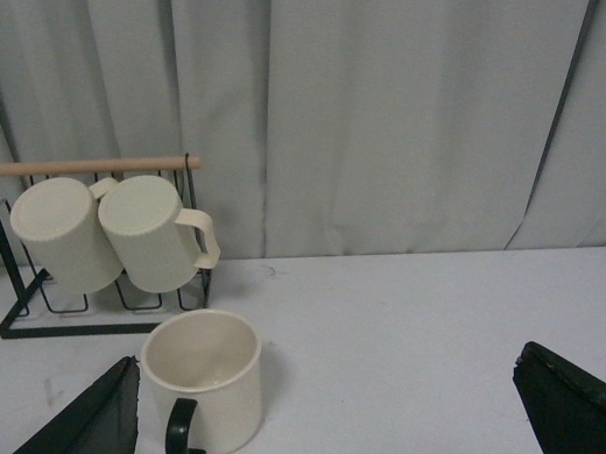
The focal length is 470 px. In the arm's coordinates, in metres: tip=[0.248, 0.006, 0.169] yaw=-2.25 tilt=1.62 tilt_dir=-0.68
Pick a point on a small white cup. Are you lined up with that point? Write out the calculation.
Small white cup: at (54, 215)
Where the gripper would land if lowered straight down: below the image
Error right in the image ≈ -0.207 m
Error up in the image ≈ 0.304 m
Image right, in the arm's axes = (cos(yaw), sin(yaw)) = (cos(-2.25), sin(-2.25)) = (-0.628, -0.778)
Image up, in the arm's axes = (-sin(yaw), cos(yaw)) = (0.778, -0.628)
Move = error right × image right + error up × image up = -0.207 × (-0.628, -0.778) + 0.304 × (0.778, -0.628) = (0.367, -0.030) m
Goal = tip + move = (0.248, 0.006) + (0.367, -0.030) = (0.615, -0.024) m
Distance to move = √(0.367² + (-0.030)²) = 0.368 m
Lined up (within 0.02 m)? 0.368 ≥ 0.02, so no
